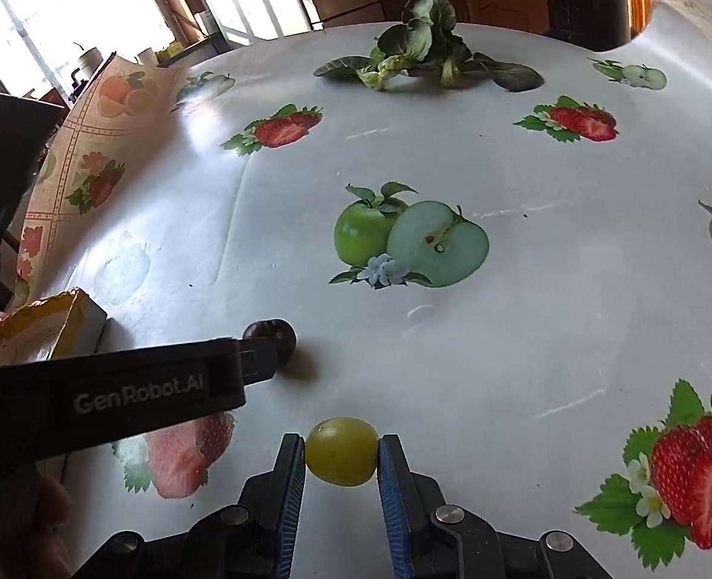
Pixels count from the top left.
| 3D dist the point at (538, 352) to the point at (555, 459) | 0.049m |
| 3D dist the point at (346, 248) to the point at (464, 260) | 0.069m |
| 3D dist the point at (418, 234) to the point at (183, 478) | 0.185m |
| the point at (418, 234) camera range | 0.211m |
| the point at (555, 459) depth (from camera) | 0.117m |
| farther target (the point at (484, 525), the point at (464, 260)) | the point at (464, 260) |
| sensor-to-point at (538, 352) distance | 0.150m |
